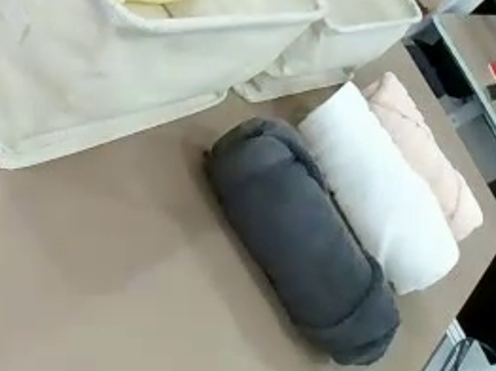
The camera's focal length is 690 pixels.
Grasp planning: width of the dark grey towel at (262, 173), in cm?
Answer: Something like 7 centimetres.
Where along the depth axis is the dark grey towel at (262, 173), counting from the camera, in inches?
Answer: It's roughly 20 inches from the lens.
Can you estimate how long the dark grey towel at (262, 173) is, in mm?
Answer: I'd guess 209 millimetres.
